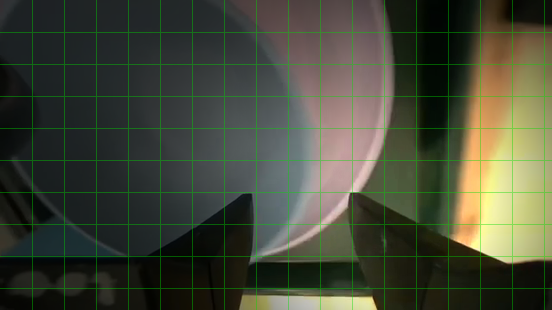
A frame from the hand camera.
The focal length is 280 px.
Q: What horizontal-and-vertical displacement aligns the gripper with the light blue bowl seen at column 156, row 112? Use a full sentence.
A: The alignment correction needed for the light blue bowl seen at column 156, row 112 in the tool frame is 9.6 centimetres to the left and 1.9 centimetres up.
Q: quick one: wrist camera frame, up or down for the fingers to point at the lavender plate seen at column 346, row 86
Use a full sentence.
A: To point right at the lavender plate seen at column 346, row 86, the image-frame shift for the gripper is up.
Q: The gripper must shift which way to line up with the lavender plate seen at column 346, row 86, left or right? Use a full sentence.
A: In the photo, the lavender plate seen at column 346, row 86 is found to the right of the gripper.
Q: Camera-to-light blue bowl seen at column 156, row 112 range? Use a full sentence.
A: In camera coordinates, the light blue bowl seen at column 156, row 112 has a depth of 19.4 centimetres.
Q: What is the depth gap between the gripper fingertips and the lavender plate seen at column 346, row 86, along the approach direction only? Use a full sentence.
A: Looking down the gripper's axis, the fingertips are behind the lavender plate seen at column 346, row 86 by 5.8 centimetres.
